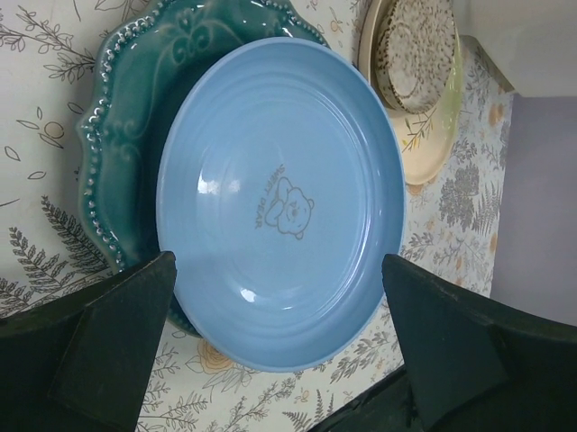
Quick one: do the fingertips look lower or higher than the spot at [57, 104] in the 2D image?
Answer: lower
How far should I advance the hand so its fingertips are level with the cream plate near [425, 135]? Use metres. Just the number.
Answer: 0.241
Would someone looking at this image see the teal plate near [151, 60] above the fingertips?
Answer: yes
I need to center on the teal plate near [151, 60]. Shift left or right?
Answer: left
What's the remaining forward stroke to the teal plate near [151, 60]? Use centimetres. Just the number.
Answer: 7.7
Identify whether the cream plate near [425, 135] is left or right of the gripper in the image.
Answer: right
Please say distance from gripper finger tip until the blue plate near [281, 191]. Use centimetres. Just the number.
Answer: 8.7
